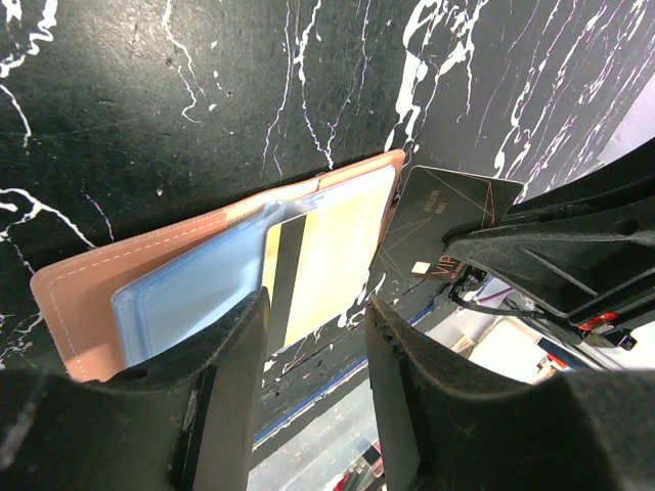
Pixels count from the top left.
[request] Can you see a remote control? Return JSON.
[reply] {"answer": false}
[request] Depth check: is the orange card in front of point (304,398) from the camera's point of view? Return JSON.
[reply] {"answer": true}
[request] is there a dark card here
Return JSON.
[reply] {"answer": true}
[request] What's the distance from my viewpoint to point (374,331)? In cm, please. Return JSON.
[reply] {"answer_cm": 11.7}
[request] Is it point (533,219) or point (274,452) that's closer to the camera? Return JSON.
[reply] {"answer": "point (533,219)"}
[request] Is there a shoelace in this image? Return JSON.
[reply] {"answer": false}
